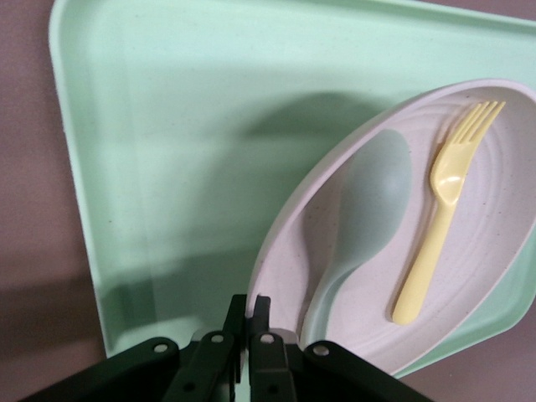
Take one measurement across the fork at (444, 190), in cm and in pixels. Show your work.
Physical size ≈ 14.2 cm
Edge pixels: (392, 319), (480, 103)
Size in pixels = √((480 - 392)² + (319 - 103)²) = 233 px
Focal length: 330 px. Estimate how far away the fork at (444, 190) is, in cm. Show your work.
Depth = focal length × physical size / size in pixels = 330 × 14.2 / 233 = 20.1 cm
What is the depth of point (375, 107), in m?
0.189
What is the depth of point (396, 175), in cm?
15.0
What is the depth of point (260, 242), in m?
0.180
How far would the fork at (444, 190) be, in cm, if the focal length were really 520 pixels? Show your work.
Depth = focal length × physical size / size in pixels = 520 × 14.2 / 233 = 31.7 cm
